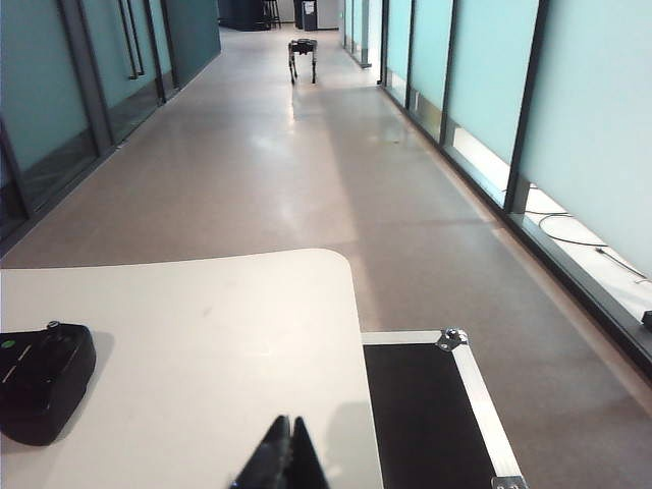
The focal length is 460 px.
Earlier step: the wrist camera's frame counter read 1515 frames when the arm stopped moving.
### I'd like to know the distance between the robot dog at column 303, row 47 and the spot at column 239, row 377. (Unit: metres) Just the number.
6.05

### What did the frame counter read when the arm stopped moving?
The frame counter read 1515 frames.

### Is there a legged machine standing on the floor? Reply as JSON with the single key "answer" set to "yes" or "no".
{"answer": "yes"}

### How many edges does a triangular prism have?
Nine edges

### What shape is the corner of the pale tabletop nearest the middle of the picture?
Rounded

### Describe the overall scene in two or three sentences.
The view looks down a long indoor corridor with a smooth, shiny floor and glass panels along both sides. A four-legged robot stands further down the corridor. In the foreground are a pale tabletop with a black device on it, a black case with silvery edges, and the dark tips of a gripper.

